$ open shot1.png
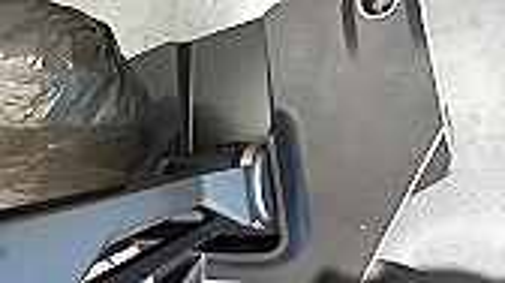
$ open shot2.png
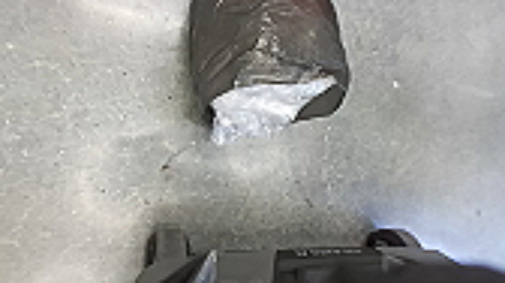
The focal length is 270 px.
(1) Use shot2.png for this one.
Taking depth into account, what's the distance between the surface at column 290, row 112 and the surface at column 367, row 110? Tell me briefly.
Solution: I'd say 412 millimeters.
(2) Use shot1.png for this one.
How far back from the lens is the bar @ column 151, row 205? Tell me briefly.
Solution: Its depth is about 219 millimeters.
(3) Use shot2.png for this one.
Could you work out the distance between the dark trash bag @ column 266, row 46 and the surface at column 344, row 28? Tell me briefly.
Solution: 460 millimeters or so.
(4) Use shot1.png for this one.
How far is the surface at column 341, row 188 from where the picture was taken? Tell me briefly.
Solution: Looks like 382 millimeters.
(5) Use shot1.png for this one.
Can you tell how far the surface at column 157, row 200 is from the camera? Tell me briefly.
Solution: 225 millimeters or so.
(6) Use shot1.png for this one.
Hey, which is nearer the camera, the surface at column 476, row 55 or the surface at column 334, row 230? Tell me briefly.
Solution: The surface at column 334, row 230, I think.
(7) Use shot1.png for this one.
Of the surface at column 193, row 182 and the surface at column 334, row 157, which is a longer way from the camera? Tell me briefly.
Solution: Probably the surface at column 334, row 157.
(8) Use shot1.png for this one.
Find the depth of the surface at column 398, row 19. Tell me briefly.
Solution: That's 374 millimeters.
